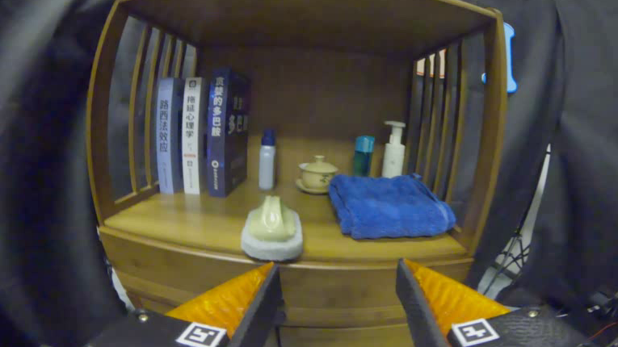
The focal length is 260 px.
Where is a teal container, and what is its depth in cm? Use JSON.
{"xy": [363, 154], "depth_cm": 53.3}
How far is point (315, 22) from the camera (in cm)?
38.8
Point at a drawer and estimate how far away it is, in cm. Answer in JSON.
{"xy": [335, 284], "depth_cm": 28.6}
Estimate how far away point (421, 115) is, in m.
0.526
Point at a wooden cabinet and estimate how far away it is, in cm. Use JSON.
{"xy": [304, 108], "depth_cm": 60.0}
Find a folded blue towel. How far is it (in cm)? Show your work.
Pixel: (388, 206)
Edge pixels: (333, 207), (450, 207)
Size in pixels = 450 - 333 = 117 px
Actual size ≈ 17.3 cm
Distance = focal length · actual size / size in pixels = 260 · 17.3 / 117 = 38.4 cm
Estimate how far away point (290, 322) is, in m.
0.297
